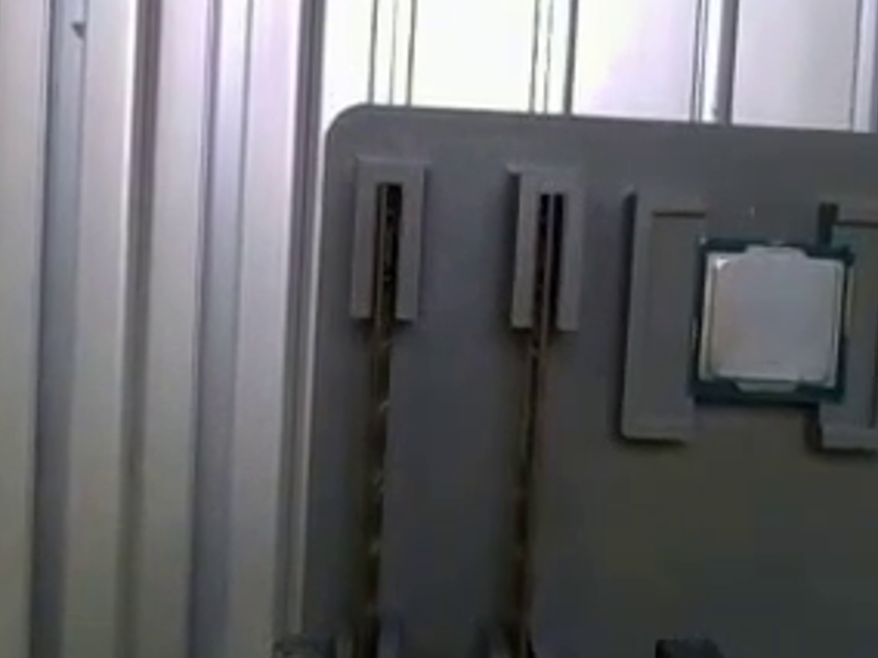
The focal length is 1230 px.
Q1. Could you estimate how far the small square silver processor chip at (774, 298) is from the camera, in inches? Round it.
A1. 11 in, roughly.

